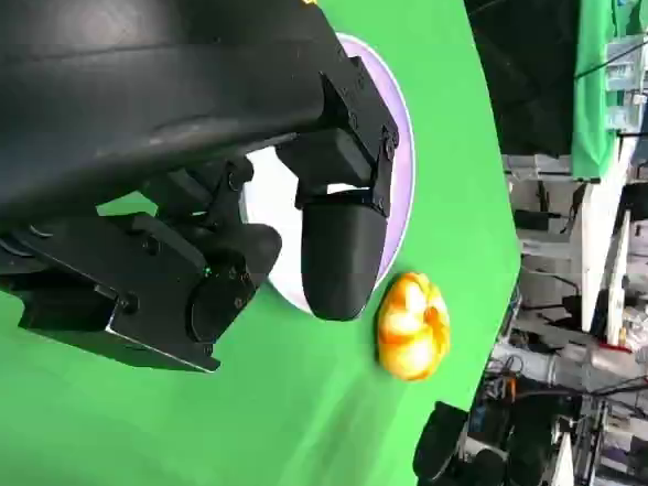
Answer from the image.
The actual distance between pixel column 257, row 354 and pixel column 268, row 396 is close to 0.036 m.
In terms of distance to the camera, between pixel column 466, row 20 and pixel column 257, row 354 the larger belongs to pixel column 466, row 20.
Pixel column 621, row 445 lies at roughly 3.373 m from the camera.
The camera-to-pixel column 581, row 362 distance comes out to 3.003 m.
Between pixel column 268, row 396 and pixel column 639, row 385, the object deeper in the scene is pixel column 639, row 385.
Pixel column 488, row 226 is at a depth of 0.636 m.
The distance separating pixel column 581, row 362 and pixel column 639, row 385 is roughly 0.361 m.
